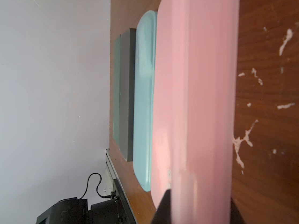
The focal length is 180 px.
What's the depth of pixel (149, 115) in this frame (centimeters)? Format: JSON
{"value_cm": 23.0}
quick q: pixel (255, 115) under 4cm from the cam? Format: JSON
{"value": false}
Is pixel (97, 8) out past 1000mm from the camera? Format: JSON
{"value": false}
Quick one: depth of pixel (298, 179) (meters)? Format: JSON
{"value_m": 0.077}
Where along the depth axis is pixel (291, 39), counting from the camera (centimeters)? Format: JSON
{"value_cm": 7.5}
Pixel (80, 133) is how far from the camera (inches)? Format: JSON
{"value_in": 28.4}
